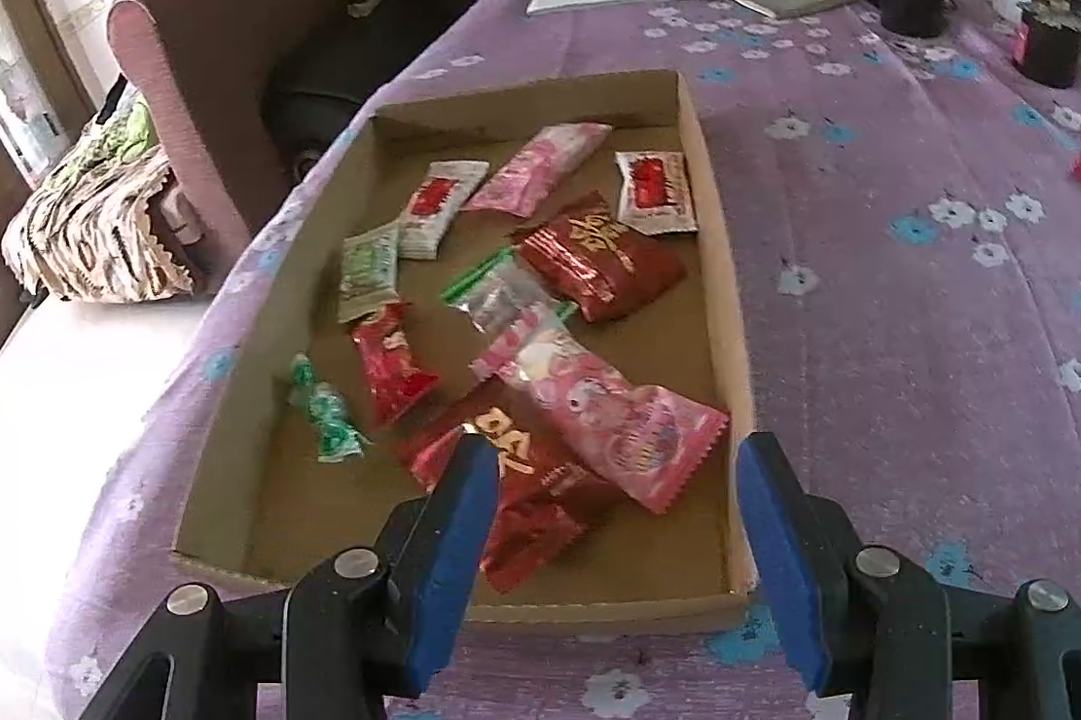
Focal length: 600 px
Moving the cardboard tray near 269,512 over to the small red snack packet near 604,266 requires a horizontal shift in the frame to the right.
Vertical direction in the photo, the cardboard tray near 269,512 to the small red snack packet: up.
